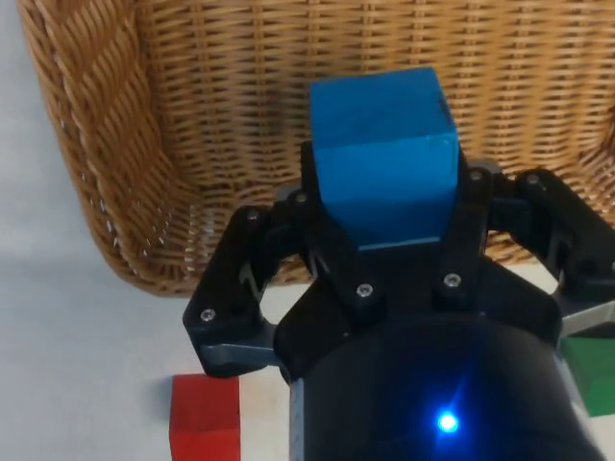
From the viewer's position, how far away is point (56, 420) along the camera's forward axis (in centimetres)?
45.8

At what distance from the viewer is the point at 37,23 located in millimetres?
203

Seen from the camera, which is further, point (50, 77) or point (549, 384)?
point (50, 77)

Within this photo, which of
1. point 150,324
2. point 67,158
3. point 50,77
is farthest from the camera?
point 150,324

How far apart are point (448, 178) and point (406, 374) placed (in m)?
0.074

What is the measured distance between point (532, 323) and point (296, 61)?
0.621ft

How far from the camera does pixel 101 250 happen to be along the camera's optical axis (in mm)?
269

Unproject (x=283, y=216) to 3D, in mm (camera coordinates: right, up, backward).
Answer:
(-8, 8, -184)

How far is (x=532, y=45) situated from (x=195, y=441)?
322mm

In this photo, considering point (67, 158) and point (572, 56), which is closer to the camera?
point (67, 158)

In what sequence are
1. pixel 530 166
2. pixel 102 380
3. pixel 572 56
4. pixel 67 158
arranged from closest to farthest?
pixel 67 158, pixel 572 56, pixel 530 166, pixel 102 380

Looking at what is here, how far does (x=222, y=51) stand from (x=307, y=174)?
4.52 inches

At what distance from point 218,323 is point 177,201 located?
17.3cm

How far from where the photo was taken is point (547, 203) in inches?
6.72

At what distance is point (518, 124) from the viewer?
12.34 inches

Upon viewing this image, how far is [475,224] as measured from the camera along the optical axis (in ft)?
0.499

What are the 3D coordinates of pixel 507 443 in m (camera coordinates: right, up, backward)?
(0.033, -0.034, -0.099)

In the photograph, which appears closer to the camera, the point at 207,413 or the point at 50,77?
the point at 50,77

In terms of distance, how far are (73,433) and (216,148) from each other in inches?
11.74

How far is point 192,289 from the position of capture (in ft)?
0.945

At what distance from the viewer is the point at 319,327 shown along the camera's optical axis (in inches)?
5.42

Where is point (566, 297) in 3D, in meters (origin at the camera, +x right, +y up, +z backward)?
(0.065, -0.014, -0.150)

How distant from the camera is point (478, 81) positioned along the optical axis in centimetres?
29.5
